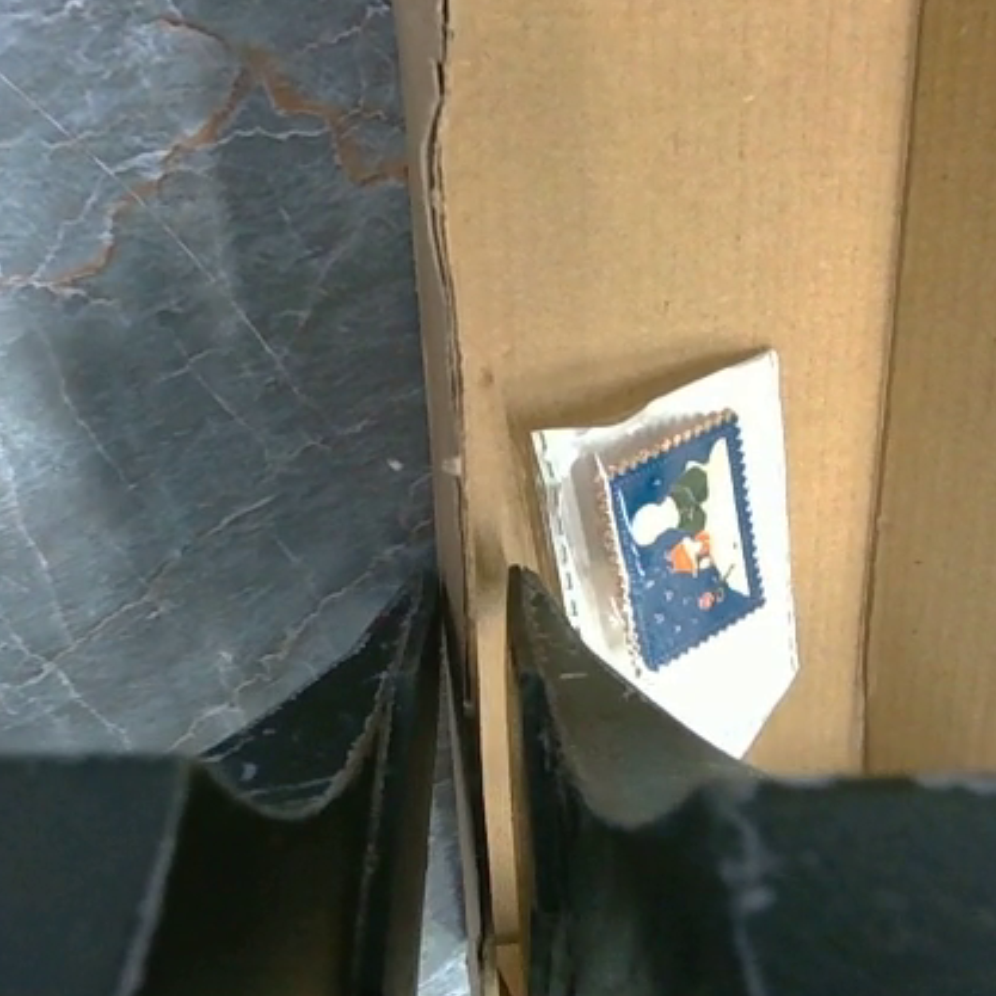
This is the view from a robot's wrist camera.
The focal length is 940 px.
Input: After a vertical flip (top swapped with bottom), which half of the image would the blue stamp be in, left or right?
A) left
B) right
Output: B
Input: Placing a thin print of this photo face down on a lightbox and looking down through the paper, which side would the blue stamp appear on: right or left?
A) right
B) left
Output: B
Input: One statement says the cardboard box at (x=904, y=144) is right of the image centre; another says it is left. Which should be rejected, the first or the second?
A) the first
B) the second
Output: B
